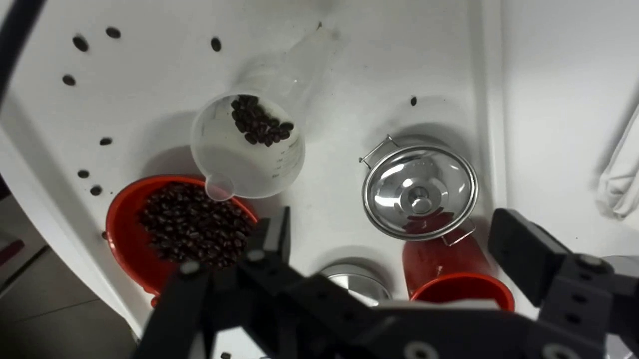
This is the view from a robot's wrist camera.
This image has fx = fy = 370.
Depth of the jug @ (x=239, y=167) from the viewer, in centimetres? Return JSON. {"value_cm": 33}
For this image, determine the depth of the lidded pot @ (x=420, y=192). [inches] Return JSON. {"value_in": 13}
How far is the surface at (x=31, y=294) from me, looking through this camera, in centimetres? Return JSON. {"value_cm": 145}
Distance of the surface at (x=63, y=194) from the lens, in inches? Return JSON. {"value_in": 15}
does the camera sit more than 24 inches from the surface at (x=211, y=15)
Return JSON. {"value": false}
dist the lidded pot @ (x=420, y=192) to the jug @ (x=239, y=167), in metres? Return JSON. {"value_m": 0.16}
